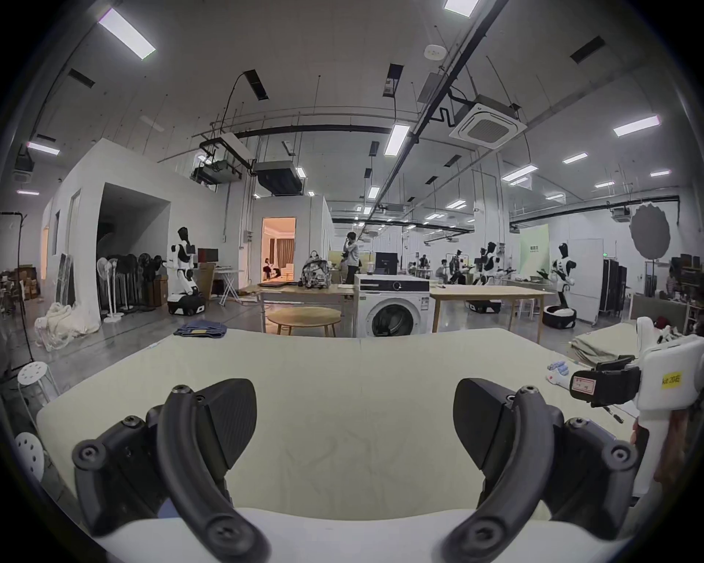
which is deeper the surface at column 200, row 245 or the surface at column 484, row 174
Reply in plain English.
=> I'd go with the surface at column 484, row 174.
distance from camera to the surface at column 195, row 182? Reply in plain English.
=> It's about 4.09 metres away.
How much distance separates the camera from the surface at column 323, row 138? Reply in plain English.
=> Depth: 6.05 metres.
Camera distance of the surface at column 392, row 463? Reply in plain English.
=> Roughly 0.33 metres from the viewpoint.
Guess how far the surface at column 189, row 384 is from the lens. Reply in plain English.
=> It's about 0.49 metres away.
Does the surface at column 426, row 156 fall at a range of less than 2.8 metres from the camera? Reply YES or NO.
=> NO.
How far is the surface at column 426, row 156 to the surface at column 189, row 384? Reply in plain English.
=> It comes to 8.89 metres.
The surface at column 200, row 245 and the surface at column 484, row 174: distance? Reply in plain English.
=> approx 9.10 metres
